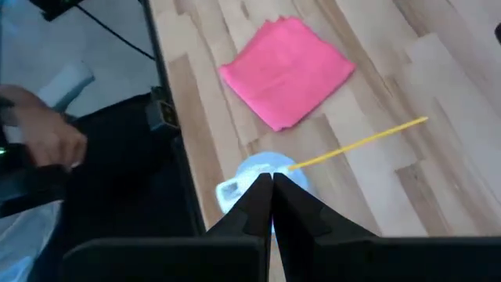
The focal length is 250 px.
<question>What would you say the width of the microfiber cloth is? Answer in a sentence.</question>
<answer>For the microfiber cloth, the width is 0.152 m.</answer>
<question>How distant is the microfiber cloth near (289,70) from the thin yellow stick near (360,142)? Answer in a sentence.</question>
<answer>As the crow flies, the thin yellow stick to the microfiber cloth is 0.152 m.</answer>
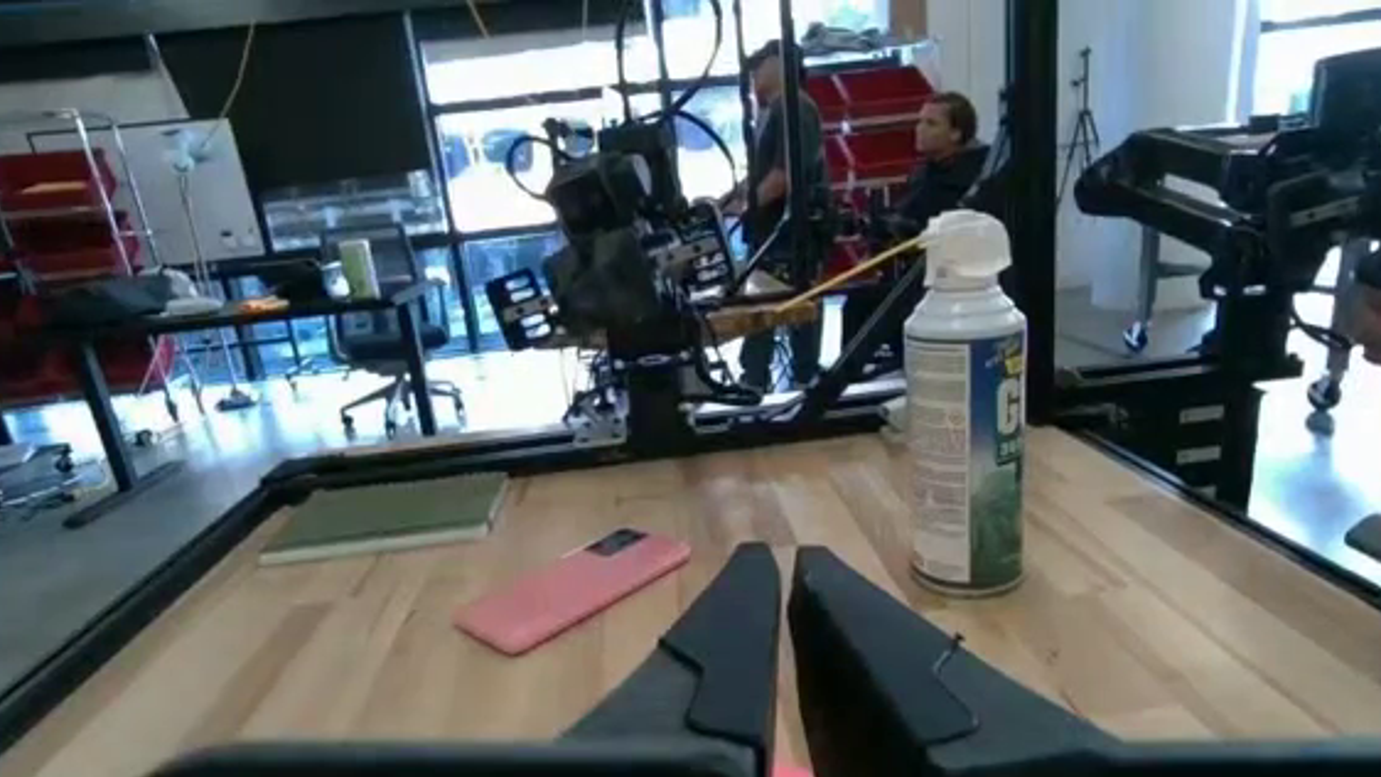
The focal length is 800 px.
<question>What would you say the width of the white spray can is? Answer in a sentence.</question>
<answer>For the white spray can, the width is 0.062 m.</answer>
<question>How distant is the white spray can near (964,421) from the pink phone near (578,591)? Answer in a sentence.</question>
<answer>As the crow flies, the pink phone to the white spray can is 0.262 m.</answer>
